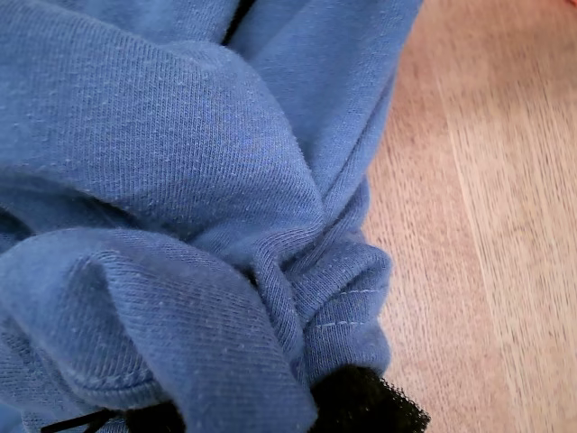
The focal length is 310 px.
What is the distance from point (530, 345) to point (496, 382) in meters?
0.032

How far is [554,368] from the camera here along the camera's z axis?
0.194 m

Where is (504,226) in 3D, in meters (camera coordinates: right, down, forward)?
(0.130, 0.007, 0.191)

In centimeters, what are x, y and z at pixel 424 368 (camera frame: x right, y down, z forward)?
(7.6, 8.7, 17.8)

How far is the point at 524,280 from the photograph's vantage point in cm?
19.2

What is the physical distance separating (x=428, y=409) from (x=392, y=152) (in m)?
0.146

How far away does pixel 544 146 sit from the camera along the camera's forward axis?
19.5 centimetres

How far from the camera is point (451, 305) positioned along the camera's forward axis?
182mm

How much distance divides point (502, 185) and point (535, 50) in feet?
0.291

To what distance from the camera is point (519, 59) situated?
192mm

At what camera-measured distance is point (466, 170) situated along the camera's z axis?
0.185 metres

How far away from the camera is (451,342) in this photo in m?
0.181

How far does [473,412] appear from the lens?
0.184 metres

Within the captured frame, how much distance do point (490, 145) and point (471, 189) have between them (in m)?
0.029

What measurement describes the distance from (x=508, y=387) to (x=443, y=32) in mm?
214

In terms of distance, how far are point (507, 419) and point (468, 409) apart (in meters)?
0.029

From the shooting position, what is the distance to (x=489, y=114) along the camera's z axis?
188 mm

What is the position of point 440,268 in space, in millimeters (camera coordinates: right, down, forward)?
(87, 31, 182)
